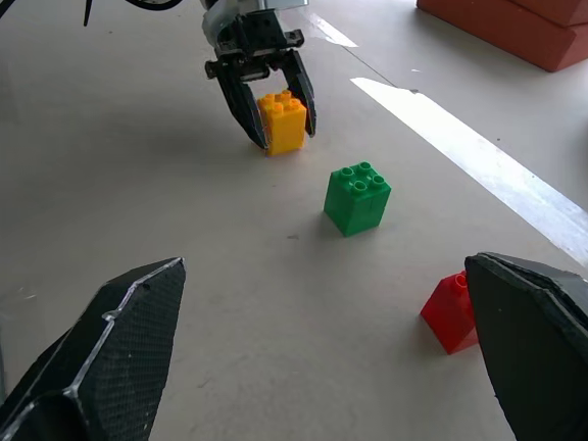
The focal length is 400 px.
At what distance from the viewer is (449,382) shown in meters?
0.219

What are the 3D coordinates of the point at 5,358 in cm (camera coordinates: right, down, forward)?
(-15.2, 7.3, 20.7)

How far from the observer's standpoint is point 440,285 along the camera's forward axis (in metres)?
0.225

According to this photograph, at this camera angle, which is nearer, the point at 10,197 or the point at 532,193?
the point at 10,197

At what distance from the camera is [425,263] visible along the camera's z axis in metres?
0.275

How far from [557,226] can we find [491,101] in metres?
0.183

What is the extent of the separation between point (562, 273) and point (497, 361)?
0.88 inches

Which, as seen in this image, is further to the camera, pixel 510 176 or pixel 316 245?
pixel 510 176

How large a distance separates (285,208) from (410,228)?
9.4cm

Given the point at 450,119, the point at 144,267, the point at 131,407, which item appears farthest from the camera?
the point at 450,119

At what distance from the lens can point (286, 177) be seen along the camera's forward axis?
1.055 feet

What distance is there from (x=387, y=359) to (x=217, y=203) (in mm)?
158

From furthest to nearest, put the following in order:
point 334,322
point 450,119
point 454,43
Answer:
point 454,43 → point 450,119 → point 334,322

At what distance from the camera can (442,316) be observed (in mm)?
229

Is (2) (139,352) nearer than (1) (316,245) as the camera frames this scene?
Yes

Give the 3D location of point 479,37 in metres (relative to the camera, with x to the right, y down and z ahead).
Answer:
(0.255, -0.252, 0.550)

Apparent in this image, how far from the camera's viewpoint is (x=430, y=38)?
538 mm

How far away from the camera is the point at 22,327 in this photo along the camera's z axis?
0.220 m

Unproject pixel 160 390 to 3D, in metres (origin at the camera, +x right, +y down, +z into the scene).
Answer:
(-0.028, 0.035, 0.082)

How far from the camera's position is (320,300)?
248 millimetres

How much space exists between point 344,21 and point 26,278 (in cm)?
49.4

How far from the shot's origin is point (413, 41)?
1.726 ft

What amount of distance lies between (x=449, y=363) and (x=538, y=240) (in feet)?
0.449
